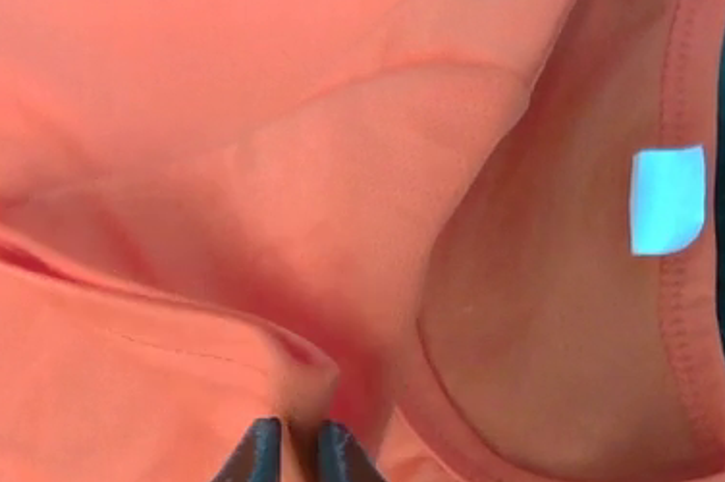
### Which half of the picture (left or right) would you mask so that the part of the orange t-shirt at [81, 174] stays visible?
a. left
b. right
b

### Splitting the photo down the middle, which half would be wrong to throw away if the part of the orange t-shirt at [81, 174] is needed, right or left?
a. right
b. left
b

